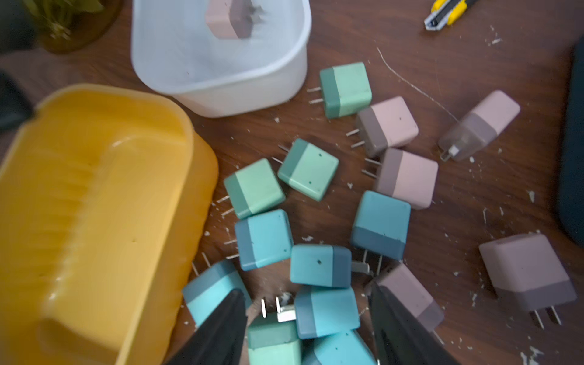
Q1. Right or left: which way to slide the gripper toward the teal-blue plug at (323, 311)? Tell me briefly.
A1. Confirmed: right.

Q2. is the gripper right of the yellow box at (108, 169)
(Y/N)
A2. Y

Q3. what depth is the yellow box at
Tell me briefly.
A3. Estimated at 0.242m.

Q4. how far ahead of the gripper tips is the teal-blue plug at (323, 311) along its axis
Tell me briefly.
A4. 0.038m ahead.

